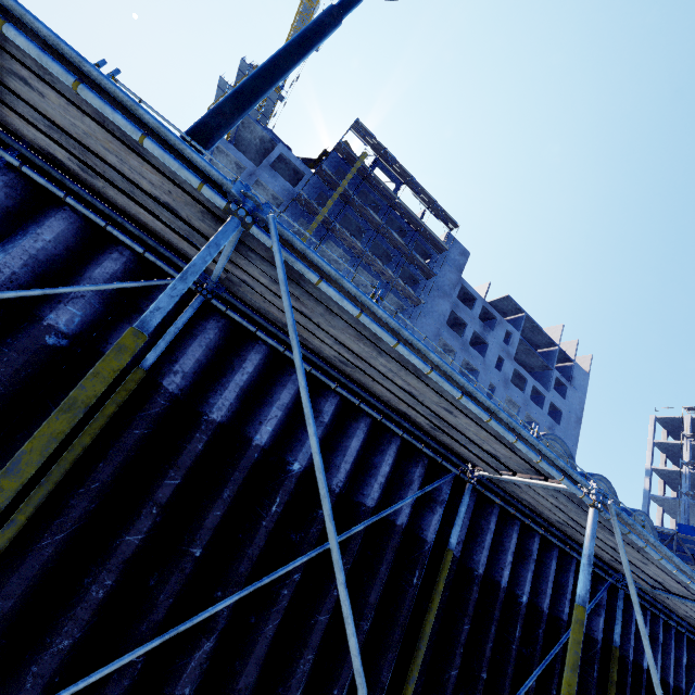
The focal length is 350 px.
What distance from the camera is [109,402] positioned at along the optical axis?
280 cm

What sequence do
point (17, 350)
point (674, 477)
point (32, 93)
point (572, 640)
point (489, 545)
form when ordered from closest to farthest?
point (32, 93) → point (17, 350) → point (572, 640) → point (489, 545) → point (674, 477)

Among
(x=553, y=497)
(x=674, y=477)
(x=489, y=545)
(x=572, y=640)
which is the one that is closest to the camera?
(x=572, y=640)

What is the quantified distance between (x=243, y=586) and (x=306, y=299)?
2697mm

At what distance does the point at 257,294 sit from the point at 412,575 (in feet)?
11.9

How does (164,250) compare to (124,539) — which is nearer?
(124,539)

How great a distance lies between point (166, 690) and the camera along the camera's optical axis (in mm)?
2809

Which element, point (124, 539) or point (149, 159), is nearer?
point (149, 159)

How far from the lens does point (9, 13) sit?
1751 millimetres

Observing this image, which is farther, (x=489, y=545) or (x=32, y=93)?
(x=489, y=545)

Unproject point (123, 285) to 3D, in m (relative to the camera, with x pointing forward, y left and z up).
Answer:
(3.05, 1.97, 0.55)

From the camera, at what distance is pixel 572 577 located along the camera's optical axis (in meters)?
5.48

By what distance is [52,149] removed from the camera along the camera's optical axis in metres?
2.64

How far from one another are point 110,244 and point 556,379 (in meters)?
56.6

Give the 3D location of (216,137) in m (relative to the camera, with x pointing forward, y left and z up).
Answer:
(4.65, 1.75, 2.81)

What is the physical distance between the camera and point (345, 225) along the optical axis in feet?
122

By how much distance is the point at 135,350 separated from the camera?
167 cm

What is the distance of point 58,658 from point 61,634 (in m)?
0.15

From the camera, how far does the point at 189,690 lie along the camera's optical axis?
286 centimetres

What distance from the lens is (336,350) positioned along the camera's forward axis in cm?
343

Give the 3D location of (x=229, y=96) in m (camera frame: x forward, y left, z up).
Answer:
(4.79, 1.62, 3.46)

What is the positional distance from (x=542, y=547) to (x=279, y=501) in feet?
14.7

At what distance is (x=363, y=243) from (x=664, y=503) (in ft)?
174
